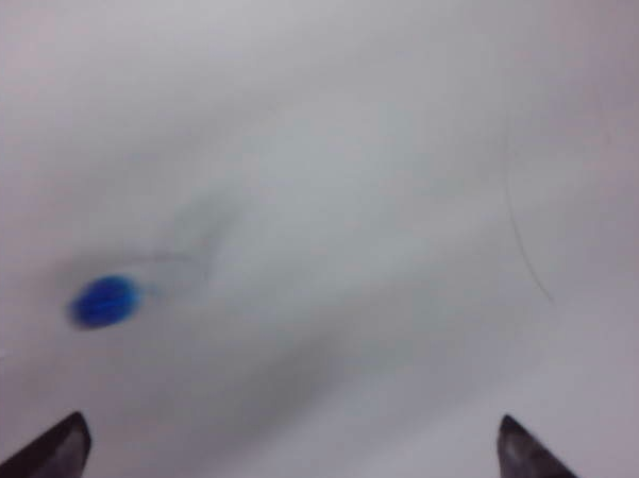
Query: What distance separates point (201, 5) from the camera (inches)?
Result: About 5.9 in
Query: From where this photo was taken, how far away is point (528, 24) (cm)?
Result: About 17.2 cm
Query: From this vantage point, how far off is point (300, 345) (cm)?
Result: About 16.9 cm
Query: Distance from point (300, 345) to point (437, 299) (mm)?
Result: About 53 mm
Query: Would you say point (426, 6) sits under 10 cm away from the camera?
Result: No
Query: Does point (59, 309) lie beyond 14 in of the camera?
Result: No
